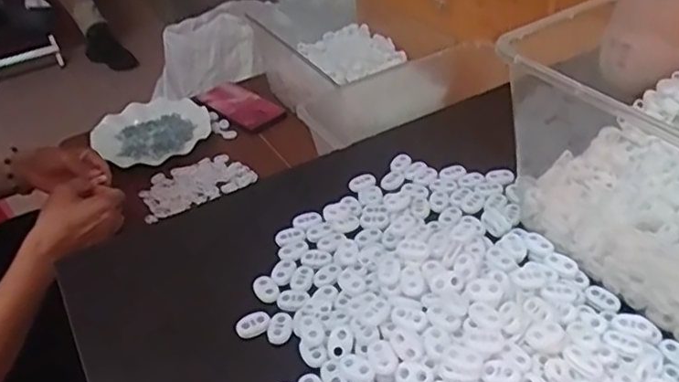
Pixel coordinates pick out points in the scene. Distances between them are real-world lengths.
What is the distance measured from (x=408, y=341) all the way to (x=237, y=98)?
775 millimetres

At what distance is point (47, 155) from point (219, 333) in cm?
39.0

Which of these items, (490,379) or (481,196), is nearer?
(490,379)

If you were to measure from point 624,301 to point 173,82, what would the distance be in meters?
1.294

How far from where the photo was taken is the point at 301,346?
1.249ft

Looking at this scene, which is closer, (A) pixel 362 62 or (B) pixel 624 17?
(B) pixel 624 17

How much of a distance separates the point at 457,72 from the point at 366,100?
0.152 meters

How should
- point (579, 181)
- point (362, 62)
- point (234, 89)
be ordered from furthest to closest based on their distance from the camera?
point (234, 89) → point (362, 62) → point (579, 181)

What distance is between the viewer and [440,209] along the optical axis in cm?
47.0

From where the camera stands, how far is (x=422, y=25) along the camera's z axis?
3.102ft

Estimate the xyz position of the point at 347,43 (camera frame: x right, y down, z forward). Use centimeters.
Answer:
(1.4, -25.7, 106.1)

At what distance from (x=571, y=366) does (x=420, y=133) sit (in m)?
0.310

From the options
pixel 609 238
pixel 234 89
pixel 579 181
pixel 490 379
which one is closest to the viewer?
pixel 490 379

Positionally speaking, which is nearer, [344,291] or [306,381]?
[306,381]

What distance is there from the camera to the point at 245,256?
61.4 cm

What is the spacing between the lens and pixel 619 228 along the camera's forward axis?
0.395 m

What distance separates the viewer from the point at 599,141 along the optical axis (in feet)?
1.503

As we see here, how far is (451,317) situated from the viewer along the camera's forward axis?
36.8 cm

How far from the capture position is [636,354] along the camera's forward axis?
350mm

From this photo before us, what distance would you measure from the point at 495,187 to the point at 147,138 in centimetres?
68.5

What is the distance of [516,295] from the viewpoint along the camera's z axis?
37.8 centimetres

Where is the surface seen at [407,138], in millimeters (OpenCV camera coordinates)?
(66, -52, 600)

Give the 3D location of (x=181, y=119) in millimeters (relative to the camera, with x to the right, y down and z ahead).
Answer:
(-270, -122, 1037)
